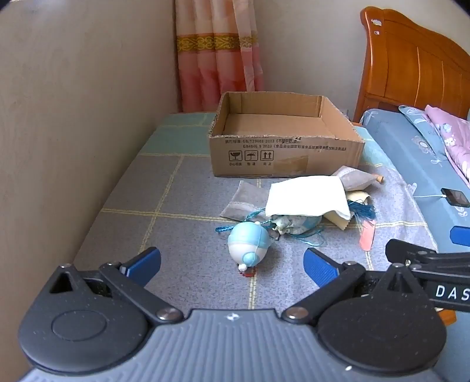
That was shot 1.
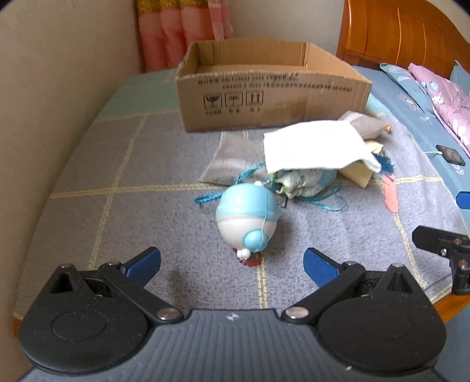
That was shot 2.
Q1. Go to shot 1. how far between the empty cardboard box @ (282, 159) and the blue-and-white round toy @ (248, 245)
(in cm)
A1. 16.7 cm

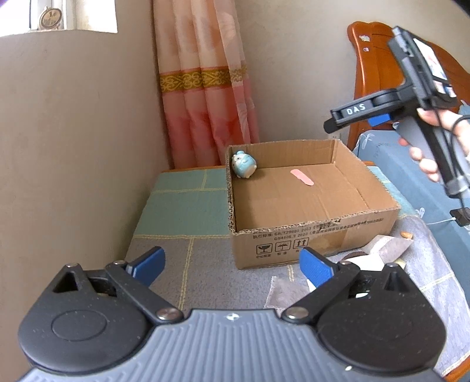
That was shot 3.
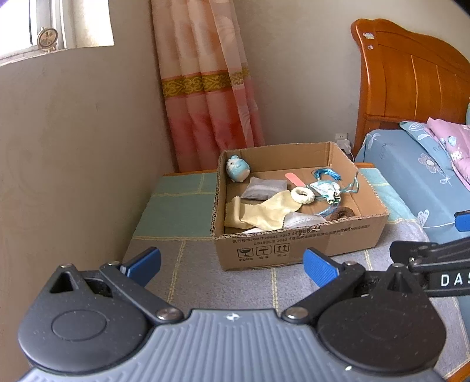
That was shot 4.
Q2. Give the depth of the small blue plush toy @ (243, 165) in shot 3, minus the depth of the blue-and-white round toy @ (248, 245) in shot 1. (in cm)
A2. 19.8 cm

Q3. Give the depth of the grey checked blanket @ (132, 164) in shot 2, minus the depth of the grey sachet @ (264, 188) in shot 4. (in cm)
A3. -16.4 cm

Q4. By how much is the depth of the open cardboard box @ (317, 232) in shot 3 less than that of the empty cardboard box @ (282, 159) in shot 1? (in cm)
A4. 7.4 cm

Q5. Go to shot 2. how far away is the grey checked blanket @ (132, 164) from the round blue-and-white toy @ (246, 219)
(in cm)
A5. 16.7 cm

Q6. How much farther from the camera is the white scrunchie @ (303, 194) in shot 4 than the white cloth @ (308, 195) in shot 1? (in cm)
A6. 12.7 cm

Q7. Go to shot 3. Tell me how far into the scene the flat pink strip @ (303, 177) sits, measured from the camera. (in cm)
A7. 43.9 cm

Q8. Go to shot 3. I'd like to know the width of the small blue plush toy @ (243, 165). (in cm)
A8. 5.6 cm

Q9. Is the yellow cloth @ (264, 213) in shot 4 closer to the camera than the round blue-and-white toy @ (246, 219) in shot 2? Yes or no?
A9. No

